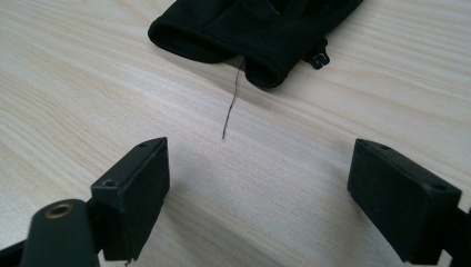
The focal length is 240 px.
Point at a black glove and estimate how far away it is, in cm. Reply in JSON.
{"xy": [272, 30], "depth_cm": 13.0}
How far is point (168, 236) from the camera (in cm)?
9.7
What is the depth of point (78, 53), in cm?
14.8
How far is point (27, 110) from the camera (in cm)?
12.8
